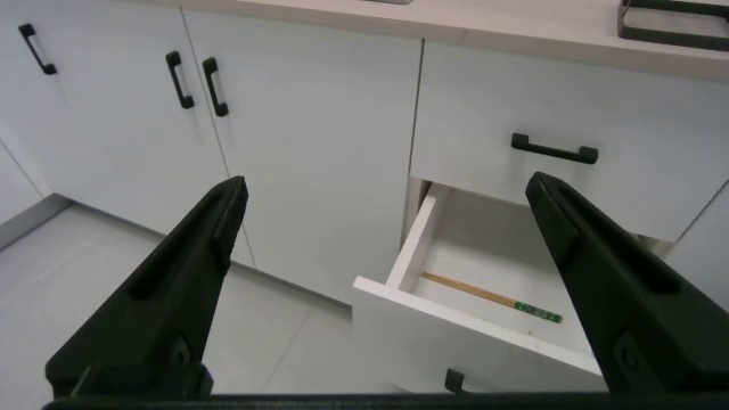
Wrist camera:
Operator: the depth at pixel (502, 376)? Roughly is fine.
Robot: 43 centimetres
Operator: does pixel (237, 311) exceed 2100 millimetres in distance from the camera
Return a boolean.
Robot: false
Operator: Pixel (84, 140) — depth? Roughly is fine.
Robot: 93 centimetres
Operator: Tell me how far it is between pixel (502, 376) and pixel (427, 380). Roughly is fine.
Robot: 12 centimetres
